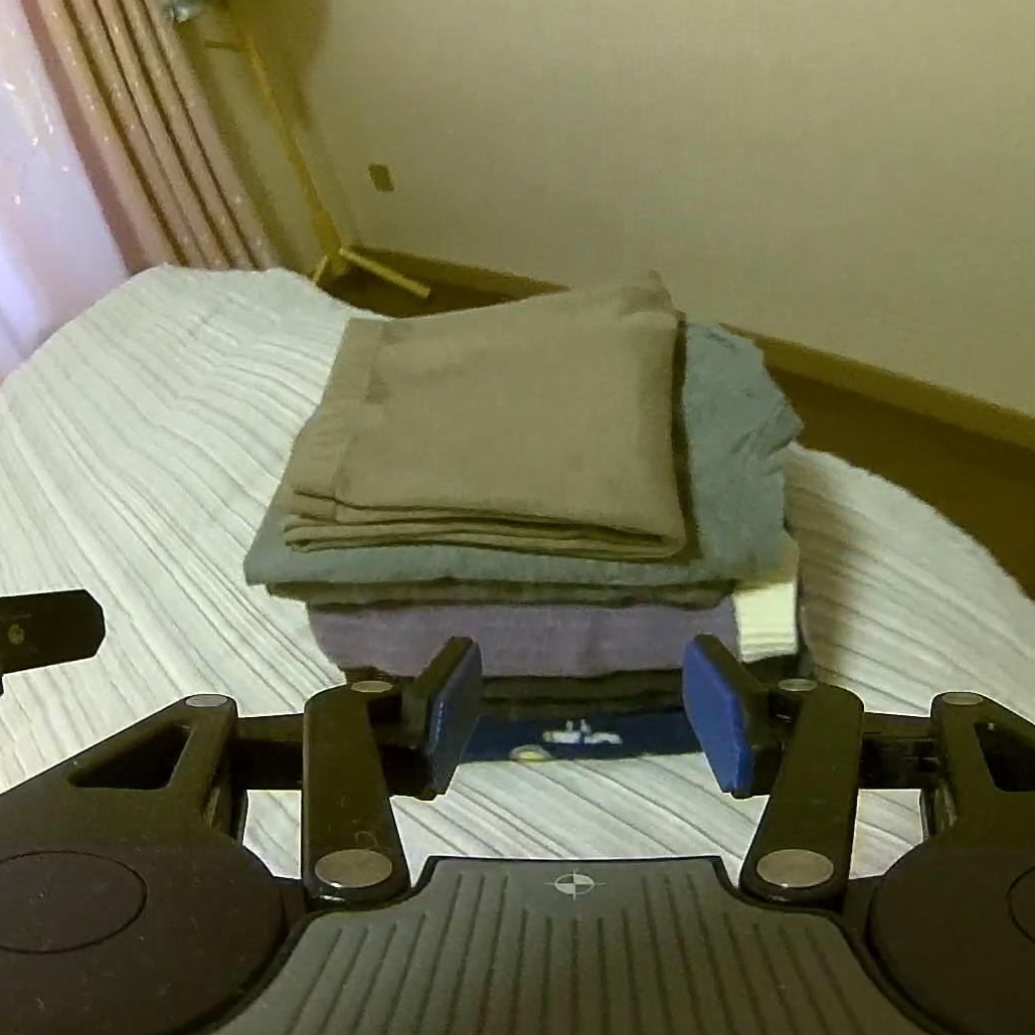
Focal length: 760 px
Q1. i need the depth for the striped bedspread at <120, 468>
Report lengths in cm.
A1. Close to 79.6 cm.

Q2. Find the true width of the beige garment at <516, 426>. Report lengths in cm.
A2. Somewhere near 20.0 cm.

Q3. depth from camera for the beige garment at <516, 426>
Report lengths in cm.
A3. The camera is 38.8 cm from the beige garment at <516, 426>.

